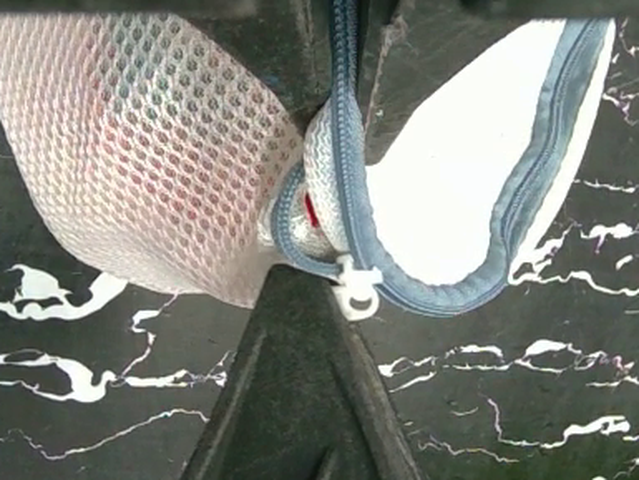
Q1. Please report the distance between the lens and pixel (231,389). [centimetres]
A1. 13.6 cm

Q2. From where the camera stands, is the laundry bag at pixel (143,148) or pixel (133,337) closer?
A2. the laundry bag at pixel (143,148)

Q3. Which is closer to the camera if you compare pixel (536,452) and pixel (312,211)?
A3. pixel (312,211)

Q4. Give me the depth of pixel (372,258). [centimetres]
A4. 13.6 cm

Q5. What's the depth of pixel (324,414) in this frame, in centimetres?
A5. 12.6 cm

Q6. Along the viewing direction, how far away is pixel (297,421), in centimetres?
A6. 12.7 cm

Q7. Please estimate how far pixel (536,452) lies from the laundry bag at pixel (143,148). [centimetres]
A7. 33.6 cm

